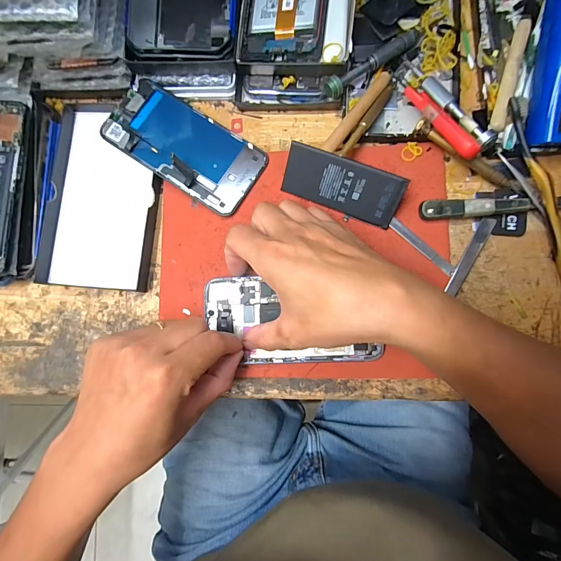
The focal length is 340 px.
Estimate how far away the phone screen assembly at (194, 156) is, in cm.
30.7
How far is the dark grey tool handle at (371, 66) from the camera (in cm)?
29.4
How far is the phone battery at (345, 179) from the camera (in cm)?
28.6
